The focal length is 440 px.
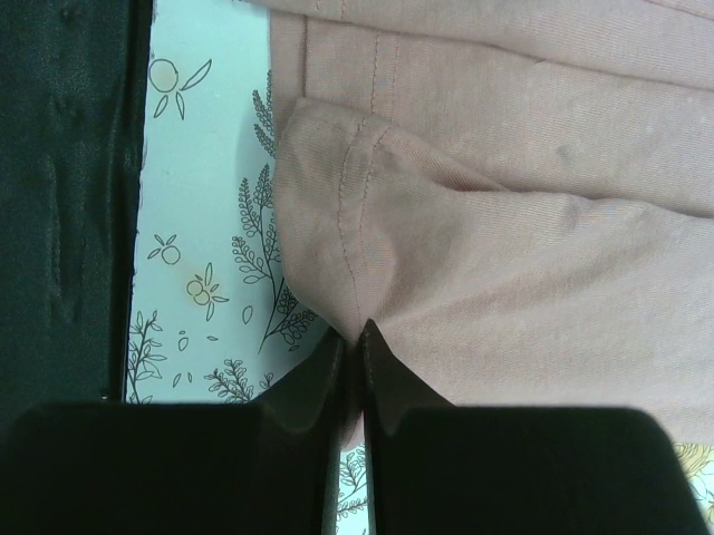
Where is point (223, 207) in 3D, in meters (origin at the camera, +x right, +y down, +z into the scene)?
(-0.041, -0.020, 0.135)

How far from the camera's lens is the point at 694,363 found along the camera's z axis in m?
0.178

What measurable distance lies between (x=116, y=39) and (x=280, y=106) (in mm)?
47

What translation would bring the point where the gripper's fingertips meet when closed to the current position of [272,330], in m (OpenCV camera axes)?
(-0.027, 0.001, 0.000)

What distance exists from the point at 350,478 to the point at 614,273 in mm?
126

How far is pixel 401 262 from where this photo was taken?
143 millimetres

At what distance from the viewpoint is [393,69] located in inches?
5.06

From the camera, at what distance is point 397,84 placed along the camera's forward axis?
0.427ft

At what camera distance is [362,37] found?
0.125 metres

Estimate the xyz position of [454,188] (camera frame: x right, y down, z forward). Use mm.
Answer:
(31, -27, 140)

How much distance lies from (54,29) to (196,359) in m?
0.103

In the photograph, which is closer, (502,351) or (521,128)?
(521,128)

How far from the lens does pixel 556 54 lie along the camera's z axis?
0.434 feet

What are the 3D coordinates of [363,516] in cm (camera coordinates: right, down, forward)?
(0.2, 10.1, 18.1)

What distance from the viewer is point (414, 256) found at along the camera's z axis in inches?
5.59

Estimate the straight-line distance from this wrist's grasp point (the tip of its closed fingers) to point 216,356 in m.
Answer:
0.047

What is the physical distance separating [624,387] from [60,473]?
0.198 metres

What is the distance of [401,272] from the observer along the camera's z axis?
0.144m

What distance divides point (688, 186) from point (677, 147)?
0.051 ft

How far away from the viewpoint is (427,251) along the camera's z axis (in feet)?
0.463

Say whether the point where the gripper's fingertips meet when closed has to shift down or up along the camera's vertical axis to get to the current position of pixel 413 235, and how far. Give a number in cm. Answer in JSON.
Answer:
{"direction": "up", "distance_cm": 3.1}

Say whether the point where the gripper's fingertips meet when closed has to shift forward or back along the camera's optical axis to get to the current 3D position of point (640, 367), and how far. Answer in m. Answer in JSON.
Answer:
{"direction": "forward", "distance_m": 0.025}

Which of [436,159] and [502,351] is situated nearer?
[436,159]

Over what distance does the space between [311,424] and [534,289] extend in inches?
4.33
